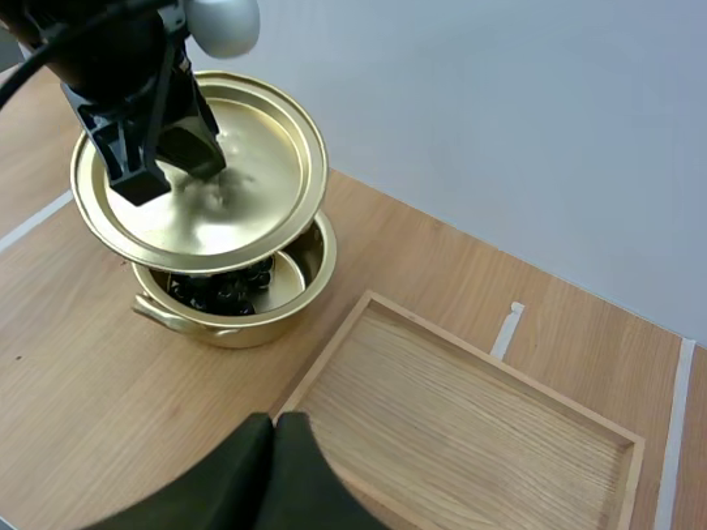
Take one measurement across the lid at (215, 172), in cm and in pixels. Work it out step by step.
True span: about 16.8 cm
Edge pixels: (98, 236), (310, 121)
Apparent span = sqrt((310 - 98)^2 + (236 - 121)^2) = 241 px
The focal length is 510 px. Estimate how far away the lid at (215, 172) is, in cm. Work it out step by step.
Depth = focal length * true span / apparent span = 510 * 16.8 / 241 = 35.6 cm
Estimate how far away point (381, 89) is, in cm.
48.1
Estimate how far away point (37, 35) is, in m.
0.20
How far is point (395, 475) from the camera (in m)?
0.38
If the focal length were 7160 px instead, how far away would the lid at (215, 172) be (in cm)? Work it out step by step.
Depth = focal length * true span / apparent span = 7160 * 16.8 / 241 = 499.1 cm
